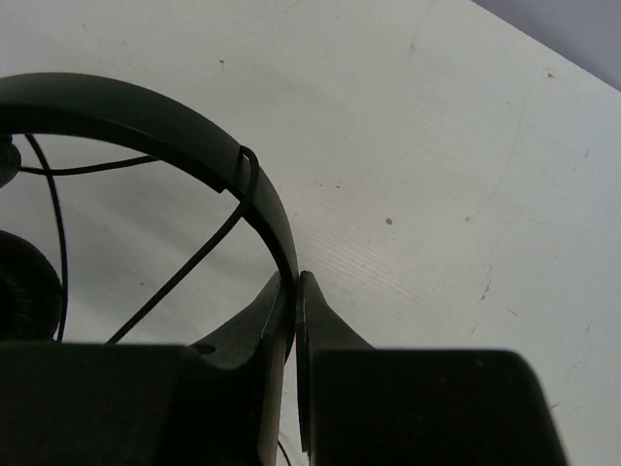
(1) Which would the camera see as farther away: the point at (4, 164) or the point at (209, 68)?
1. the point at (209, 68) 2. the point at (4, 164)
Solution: 1
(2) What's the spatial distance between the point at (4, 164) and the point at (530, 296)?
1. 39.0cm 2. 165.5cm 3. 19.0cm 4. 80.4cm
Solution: 1
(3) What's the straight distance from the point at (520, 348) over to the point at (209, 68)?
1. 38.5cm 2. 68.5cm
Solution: 1
